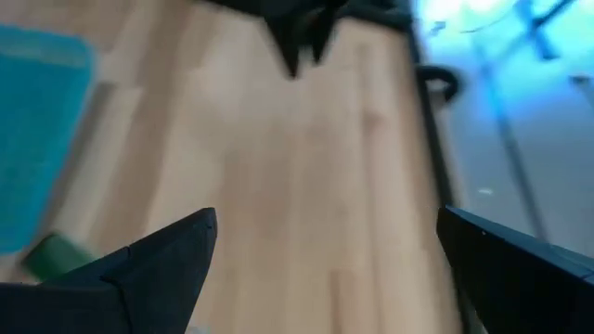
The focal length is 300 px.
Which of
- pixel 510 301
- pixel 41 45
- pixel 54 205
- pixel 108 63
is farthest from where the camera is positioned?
pixel 108 63

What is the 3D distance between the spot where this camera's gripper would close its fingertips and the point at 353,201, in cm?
24.9

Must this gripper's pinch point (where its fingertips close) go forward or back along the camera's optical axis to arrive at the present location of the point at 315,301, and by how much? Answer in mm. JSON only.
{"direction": "forward", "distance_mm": 181}

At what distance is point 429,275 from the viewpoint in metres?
0.336

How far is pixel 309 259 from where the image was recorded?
1.007 ft

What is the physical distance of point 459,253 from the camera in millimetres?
93

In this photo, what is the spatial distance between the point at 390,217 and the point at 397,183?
0.050 m

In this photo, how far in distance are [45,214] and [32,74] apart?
0.158 metres

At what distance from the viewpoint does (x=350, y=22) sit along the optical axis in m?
0.509

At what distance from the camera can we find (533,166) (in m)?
1.664

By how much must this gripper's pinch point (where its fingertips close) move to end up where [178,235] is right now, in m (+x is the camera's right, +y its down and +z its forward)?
(-0.044, 0.000, -0.028)

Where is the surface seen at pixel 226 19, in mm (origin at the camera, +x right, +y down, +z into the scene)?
(-109, -213, 430)

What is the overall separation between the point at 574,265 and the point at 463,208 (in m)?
0.365

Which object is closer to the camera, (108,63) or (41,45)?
(41,45)

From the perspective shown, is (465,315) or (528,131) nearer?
(465,315)

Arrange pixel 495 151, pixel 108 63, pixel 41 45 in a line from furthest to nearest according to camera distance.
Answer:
pixel 495 151 → pixel 108 63 → pixel 41 45

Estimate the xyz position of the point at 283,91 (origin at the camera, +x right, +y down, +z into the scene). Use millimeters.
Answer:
(-25, -102, 399)

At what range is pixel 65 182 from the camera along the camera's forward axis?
27.5 cm

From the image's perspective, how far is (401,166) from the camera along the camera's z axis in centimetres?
39.7

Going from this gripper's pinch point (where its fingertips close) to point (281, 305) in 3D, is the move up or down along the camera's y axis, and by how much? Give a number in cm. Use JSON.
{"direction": "down", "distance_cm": 11.0}

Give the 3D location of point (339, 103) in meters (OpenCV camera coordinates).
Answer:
(0.051, -0.090, 0.417)

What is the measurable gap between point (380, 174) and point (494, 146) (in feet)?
5.188

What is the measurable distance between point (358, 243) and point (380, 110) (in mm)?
201

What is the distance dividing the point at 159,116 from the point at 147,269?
30.4cm

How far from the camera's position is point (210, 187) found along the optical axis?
12.27 inches

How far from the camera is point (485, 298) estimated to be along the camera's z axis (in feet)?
0.272
